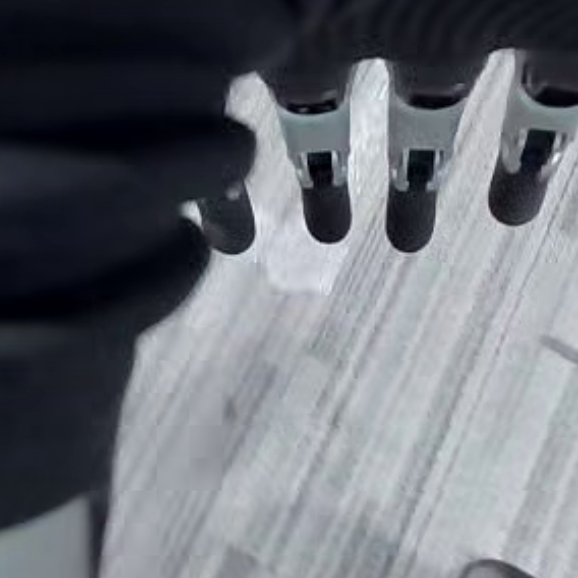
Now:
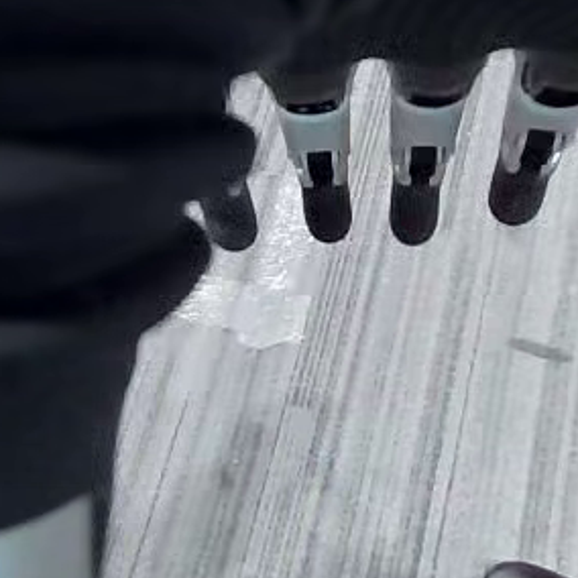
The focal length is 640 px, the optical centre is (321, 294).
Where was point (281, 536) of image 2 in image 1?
[274, 481]
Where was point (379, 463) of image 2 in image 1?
[384, 431]
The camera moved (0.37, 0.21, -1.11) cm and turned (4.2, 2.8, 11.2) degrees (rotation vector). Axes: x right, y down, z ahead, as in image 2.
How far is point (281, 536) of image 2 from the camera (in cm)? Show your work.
Same point in image 1: (274, 481)
Lens distortion: small
With the camera's turn undone = (274, 481) rotated by (-4.2, -2.8, -11.2) degrees = (284, 542)
Parallax in y = 542 - 536 = 6 px, too small to triangulate
Depth by eye: about 62.4 cm
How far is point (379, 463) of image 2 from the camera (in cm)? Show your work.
Same point in image 1: (384, 431)
Lens distortion: small
With the camera's turn undone = (384, 431) rotated by (-4.2, -2.8, -11.2) degrees = (384, 468)
Parallax in x = 384 - 379 = 5 px, too small to triangulate
Depth by eye: about 61.5 cm
